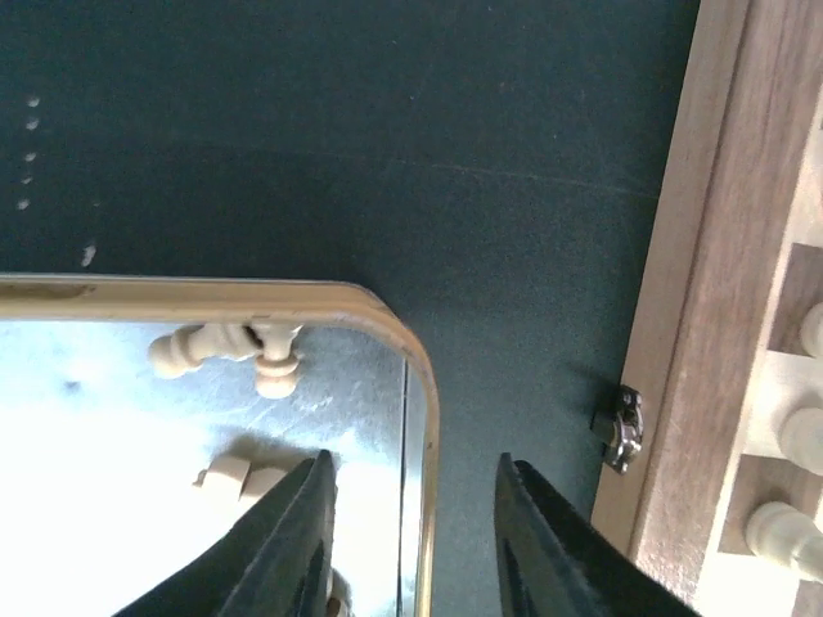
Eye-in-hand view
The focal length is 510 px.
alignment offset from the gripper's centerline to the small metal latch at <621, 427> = right 6.1 centimetres, then down 2.4 centimetres
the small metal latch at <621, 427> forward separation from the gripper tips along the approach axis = 4.8 centimetres
